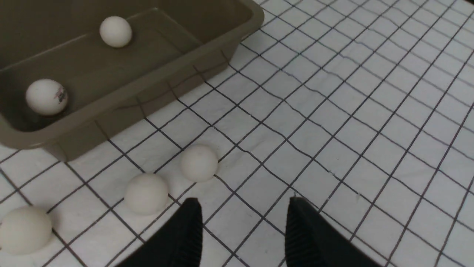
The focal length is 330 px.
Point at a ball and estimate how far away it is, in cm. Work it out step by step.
Position in the image: (116, 29)
Opposite edges: (105, 42), (126, 20)
Size in the image = sqrt((126 - 105)**2 + (42 - 20)**2) = 30 px
Physical size ~ 4.0 cm
Depth = focal length * physical size / size in the image = 330 * 4.0 / 30 = 44.0 cm
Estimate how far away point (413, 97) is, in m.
0.483
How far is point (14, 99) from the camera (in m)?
0.378
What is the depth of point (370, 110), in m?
0.456
